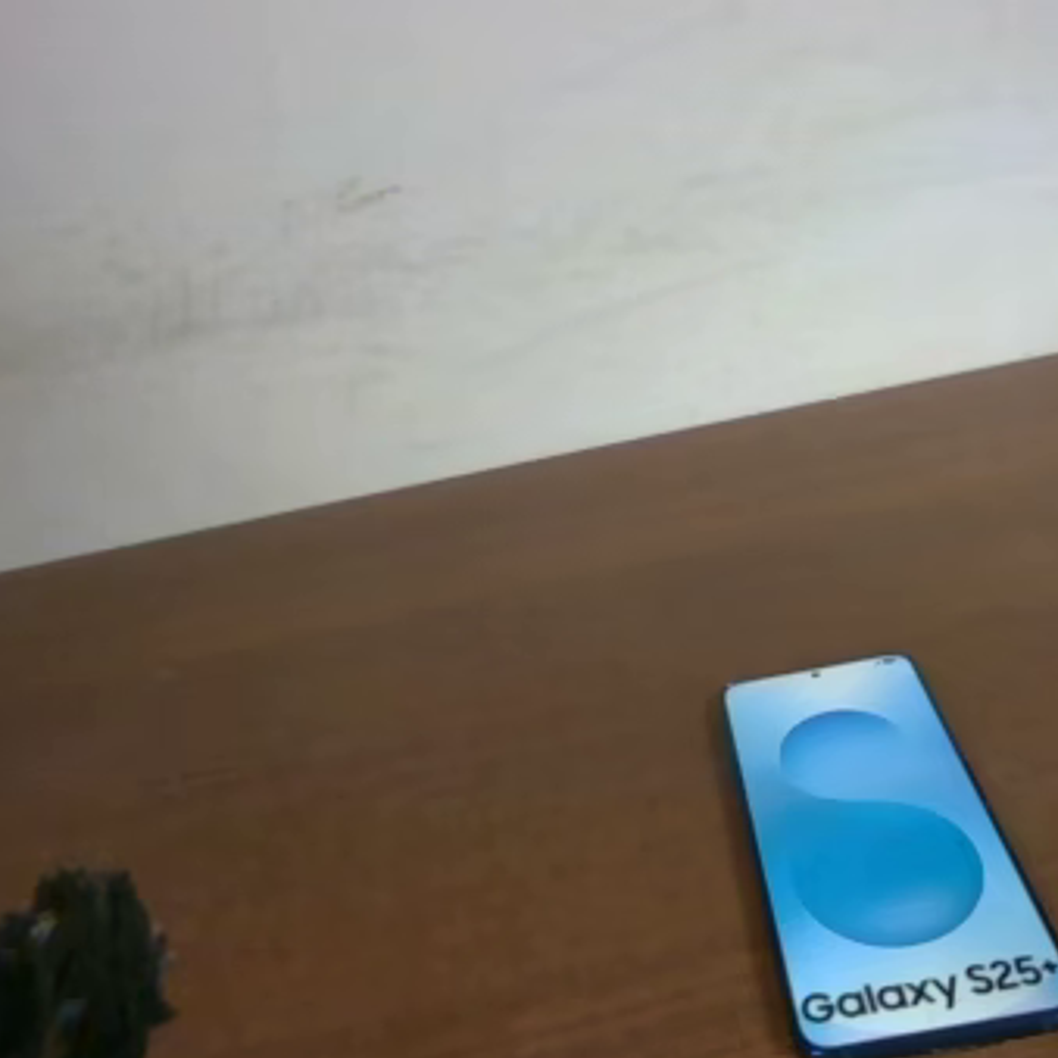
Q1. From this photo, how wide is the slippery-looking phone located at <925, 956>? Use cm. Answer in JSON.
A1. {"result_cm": 7.4}

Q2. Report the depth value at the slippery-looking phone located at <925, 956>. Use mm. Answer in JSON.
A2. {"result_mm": 279}

